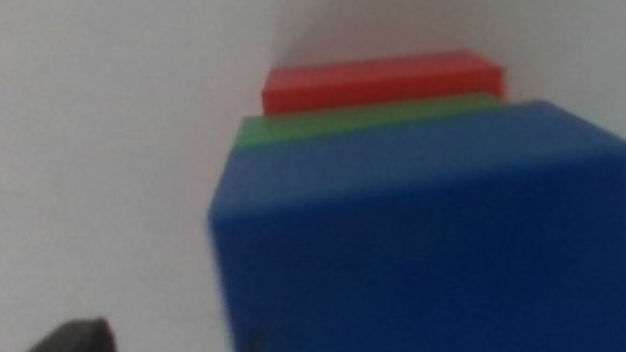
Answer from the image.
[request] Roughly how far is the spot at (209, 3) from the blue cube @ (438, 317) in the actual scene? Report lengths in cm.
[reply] about 12.6 cm
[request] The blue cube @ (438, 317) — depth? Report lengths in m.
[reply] about 0.162 m
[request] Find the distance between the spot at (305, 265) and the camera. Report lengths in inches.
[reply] about 6.4 in
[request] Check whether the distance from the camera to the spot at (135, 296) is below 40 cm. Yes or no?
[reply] yes
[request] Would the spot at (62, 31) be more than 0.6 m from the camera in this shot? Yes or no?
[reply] no
